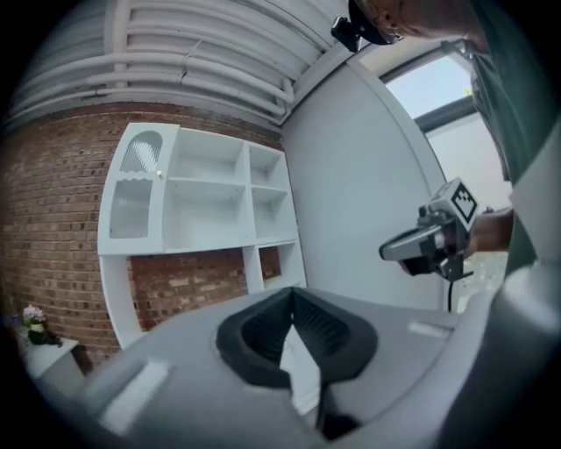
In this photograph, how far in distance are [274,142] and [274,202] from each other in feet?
2.864

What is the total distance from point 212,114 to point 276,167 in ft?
3.019

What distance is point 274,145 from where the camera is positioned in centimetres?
139.4

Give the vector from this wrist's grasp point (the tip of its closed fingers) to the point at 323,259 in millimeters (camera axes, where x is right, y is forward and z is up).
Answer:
(307, 985, -268)

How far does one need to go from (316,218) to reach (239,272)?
75.9 centimetres

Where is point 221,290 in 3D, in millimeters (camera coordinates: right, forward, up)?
(-438, 784, -465)

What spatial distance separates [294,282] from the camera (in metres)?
0.780

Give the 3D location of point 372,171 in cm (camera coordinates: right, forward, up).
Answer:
(57.7, 76.2, 33.7)

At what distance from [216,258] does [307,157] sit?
1172mm

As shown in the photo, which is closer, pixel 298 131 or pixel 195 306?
pixel 195 306

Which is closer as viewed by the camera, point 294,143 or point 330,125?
point 330,125

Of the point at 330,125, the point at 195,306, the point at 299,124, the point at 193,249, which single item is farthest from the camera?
the point at 299,124

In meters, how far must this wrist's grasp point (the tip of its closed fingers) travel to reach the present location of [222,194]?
0.796

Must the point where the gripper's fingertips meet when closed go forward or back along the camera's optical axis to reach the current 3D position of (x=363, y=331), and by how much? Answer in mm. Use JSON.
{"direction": "back", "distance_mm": 65}

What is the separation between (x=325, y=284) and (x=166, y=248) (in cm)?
114.1

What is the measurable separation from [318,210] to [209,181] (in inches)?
33.65

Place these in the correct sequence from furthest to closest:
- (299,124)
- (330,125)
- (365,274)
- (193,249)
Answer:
(299,124)
(330,125)
(365,274)
(193,249)

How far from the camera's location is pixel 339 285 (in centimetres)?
96.1

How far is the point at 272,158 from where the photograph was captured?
3.177 feet

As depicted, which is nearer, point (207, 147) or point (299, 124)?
point (207, 147)

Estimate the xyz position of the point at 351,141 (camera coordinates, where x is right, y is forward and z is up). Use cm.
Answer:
(49.1, 85.9, 61.0)

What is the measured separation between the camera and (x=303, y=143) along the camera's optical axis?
4.069 feet

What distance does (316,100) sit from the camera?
107.1 cm

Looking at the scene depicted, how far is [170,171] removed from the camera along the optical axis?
1.701ft

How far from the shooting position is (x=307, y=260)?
1234 millimetres

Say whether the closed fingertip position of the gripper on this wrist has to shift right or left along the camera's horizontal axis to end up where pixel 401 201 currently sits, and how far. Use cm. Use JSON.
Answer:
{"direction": "right", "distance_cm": 67.4}

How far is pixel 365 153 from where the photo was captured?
2.580 ft
